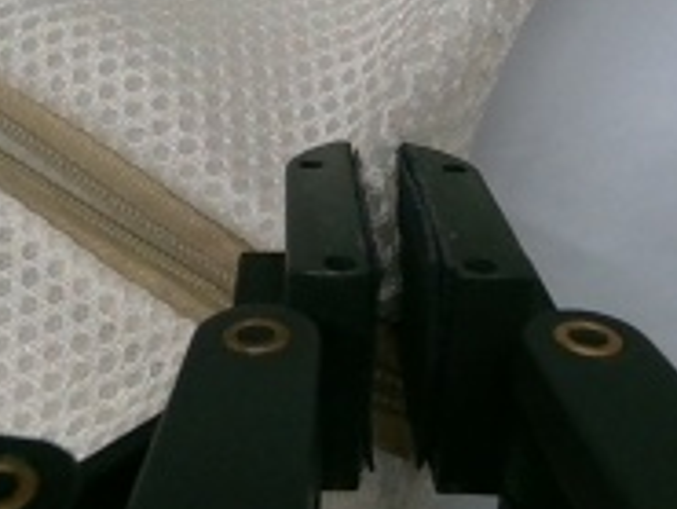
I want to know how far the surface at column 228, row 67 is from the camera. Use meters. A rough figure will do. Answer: 0.13 meters.
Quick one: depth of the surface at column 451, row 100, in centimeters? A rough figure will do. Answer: 12 centimeters.
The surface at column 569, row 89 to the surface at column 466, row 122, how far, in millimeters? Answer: 30 millimeters.
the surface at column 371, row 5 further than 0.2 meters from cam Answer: No.
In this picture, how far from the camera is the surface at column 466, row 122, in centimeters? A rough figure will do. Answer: 12 centimeters.
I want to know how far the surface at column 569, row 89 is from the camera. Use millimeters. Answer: 143 millimeters.
